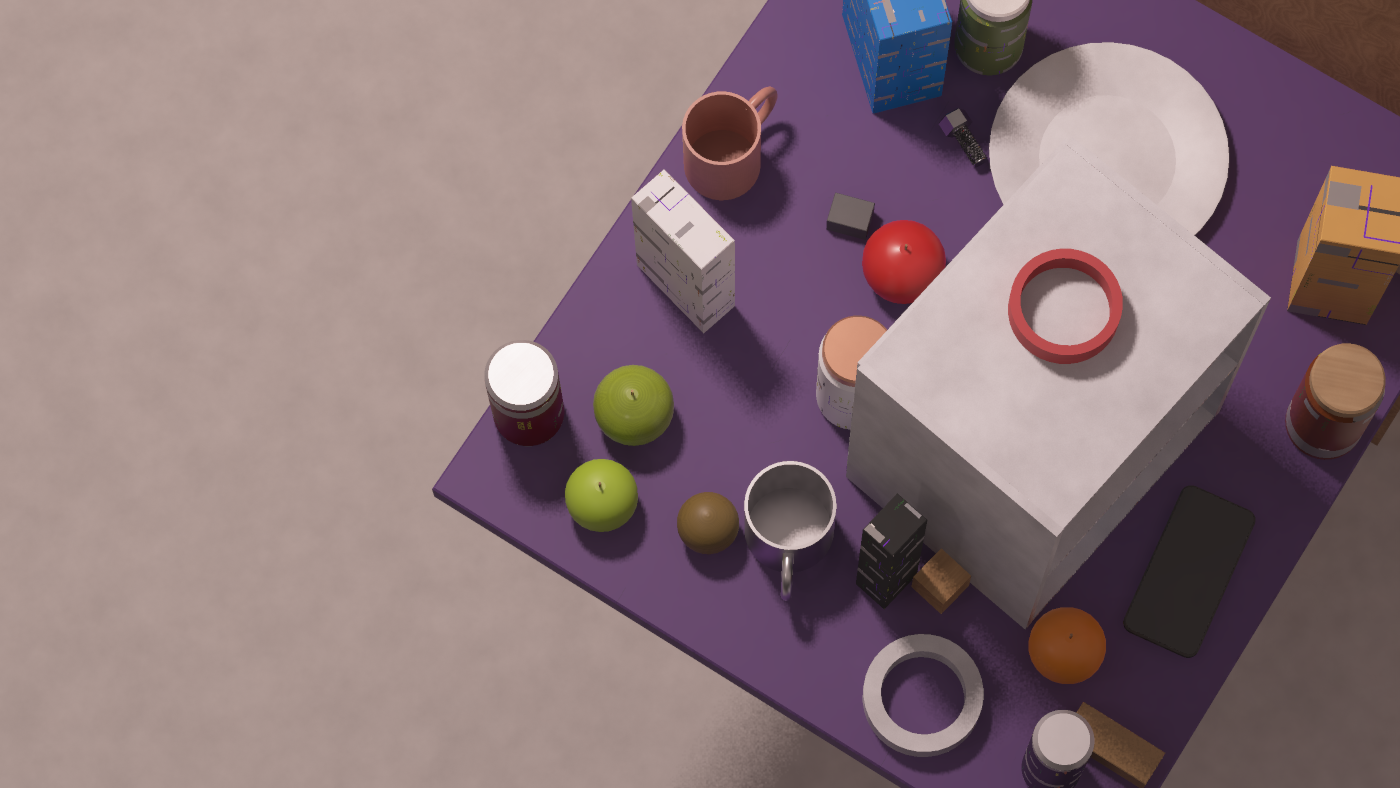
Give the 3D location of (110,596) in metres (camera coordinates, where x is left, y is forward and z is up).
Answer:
(0.685, 4.022, -0.235)

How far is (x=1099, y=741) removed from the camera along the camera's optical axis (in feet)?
10.092

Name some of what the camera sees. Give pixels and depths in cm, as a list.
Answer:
- jar (1335, 401): 304.4 cm

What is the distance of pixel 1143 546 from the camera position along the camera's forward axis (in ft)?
10.350

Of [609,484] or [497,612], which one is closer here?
[609,484]

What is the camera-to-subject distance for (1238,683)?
13.043ft

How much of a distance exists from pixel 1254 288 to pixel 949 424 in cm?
28.2

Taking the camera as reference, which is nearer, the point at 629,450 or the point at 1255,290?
the point at 1255,290

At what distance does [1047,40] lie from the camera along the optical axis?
330.3cm

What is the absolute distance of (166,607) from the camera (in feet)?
13.179

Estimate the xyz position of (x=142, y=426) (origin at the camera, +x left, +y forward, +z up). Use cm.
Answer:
(65.8, 408.2, -3.8)

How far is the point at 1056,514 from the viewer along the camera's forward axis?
2.826 metres

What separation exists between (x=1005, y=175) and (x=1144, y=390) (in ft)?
1.465

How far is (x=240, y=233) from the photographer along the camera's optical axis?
163.48 inches

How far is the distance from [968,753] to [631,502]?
14.85 inches

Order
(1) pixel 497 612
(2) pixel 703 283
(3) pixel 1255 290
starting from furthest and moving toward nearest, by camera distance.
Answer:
(1) pixel 497 612
(2) pixel 703 283
(3) pixel 1255 290

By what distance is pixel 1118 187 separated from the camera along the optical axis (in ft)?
9.545

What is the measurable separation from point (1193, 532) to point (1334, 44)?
48.0cm
